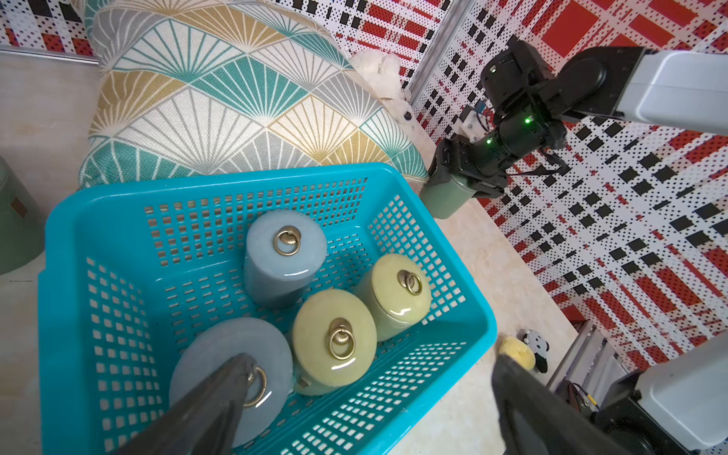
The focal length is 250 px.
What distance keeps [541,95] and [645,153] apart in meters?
0.35

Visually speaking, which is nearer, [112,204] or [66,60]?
[112,204]

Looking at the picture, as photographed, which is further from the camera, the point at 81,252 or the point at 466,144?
the point at 466,144

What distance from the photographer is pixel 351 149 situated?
34.5 centimetres

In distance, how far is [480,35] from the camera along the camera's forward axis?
2.155ft

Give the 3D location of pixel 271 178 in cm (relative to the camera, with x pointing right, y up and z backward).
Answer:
(-10.3, 4.7, -27.7)

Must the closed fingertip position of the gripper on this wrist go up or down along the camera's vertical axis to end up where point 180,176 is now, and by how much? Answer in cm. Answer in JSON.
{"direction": "up", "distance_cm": 9.2}

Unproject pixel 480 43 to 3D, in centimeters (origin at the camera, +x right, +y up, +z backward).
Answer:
(29.5, 44.0, -66.2)

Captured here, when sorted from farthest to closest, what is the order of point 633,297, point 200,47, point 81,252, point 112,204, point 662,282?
1. point 633,297
2. point 662,282
3. point 200,47
4. point 112,204
5. point 81,252

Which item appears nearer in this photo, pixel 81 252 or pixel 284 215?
pixel 81 252

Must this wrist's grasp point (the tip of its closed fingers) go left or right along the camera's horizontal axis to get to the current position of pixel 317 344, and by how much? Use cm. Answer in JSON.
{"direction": "left", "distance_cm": 4.2}

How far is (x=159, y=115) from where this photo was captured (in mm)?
219

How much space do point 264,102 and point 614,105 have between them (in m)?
0.35

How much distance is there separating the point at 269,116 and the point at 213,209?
4.26 inches

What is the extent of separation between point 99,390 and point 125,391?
2.6cm

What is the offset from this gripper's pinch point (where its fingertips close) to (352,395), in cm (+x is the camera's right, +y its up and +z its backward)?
(-1.6, -12.5, -18.4)

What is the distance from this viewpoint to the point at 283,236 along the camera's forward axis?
253 mm

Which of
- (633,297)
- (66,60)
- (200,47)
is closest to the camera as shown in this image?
(200,47)

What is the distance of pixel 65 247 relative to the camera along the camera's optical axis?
17.2cm

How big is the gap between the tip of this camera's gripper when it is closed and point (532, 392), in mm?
53

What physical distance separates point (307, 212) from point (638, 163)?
615 mm

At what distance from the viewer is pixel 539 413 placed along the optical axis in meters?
0.07

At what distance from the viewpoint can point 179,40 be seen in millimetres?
248

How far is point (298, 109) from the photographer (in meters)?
0.29

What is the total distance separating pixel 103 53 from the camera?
9.78 inches

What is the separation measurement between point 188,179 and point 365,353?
0.22m

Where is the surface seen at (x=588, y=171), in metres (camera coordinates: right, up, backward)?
(0.468, 0.104, -0.538)
